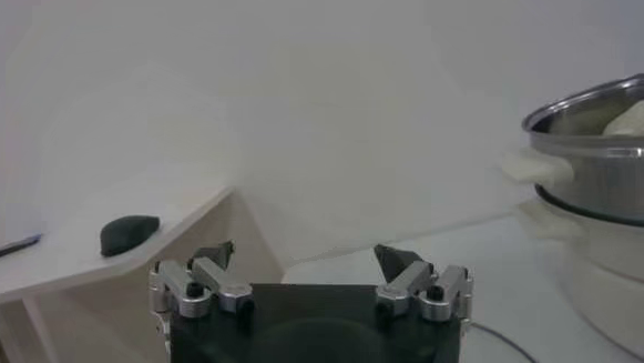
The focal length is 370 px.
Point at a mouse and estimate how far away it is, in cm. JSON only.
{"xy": [130, 230], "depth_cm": 50.0}
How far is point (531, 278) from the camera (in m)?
0.490
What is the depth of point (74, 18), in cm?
73.0
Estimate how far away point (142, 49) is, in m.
0.722
